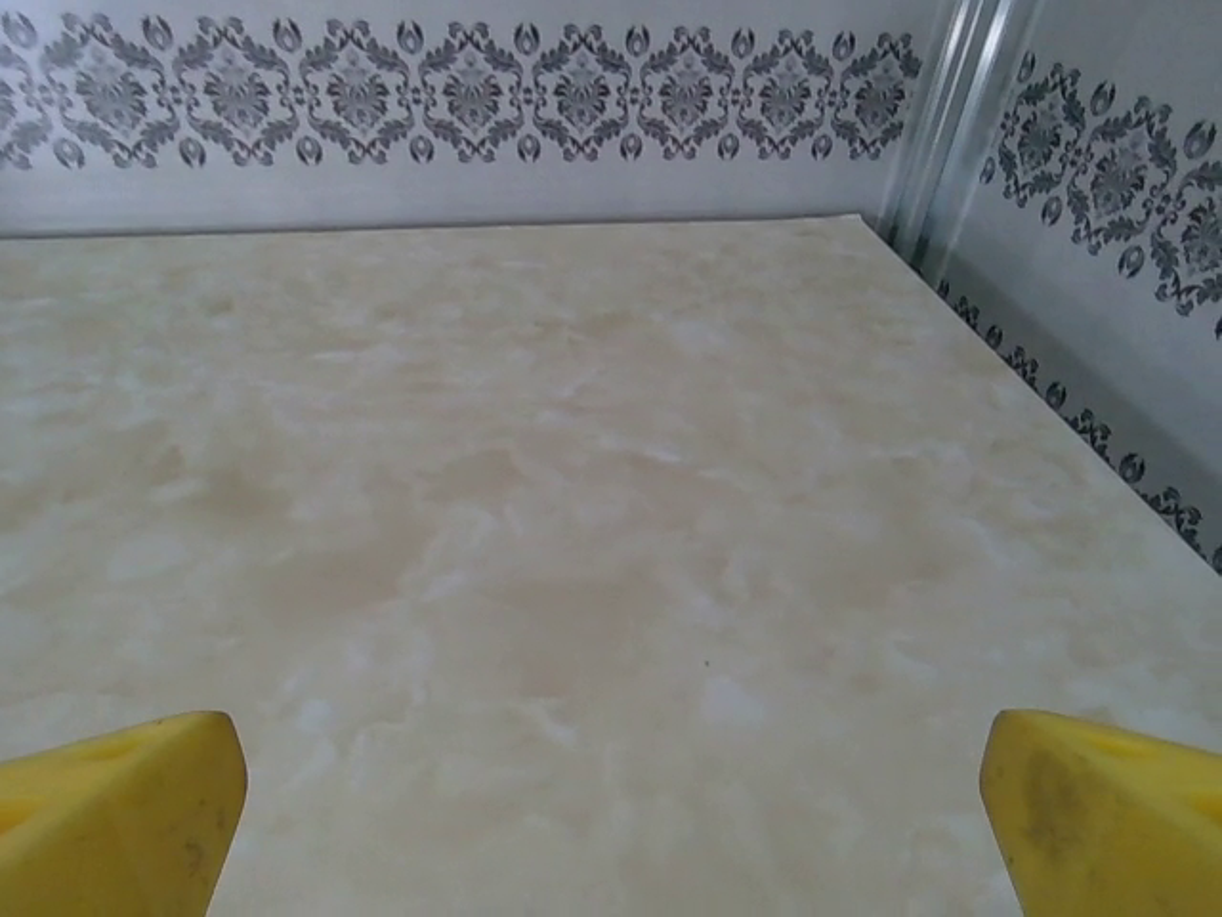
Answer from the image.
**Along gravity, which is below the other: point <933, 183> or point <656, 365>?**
Point <656, 365> is lower.

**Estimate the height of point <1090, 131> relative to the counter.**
Its height is 8.4 cm.

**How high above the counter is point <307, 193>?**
Its height is 1.8 cm.

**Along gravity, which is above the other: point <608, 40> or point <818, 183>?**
Point <608, 40> is higher.

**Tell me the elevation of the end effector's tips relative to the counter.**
The drop is 10.0 cm.

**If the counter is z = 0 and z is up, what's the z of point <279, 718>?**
Its height is 0.0 cm.

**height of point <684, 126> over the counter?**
Its height is 5.3 cm.

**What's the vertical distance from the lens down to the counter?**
The camera is at 18.8 cm.

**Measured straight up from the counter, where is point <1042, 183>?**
Its height is 5.2 cm.

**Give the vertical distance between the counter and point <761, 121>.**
It's 5.6 cm up.

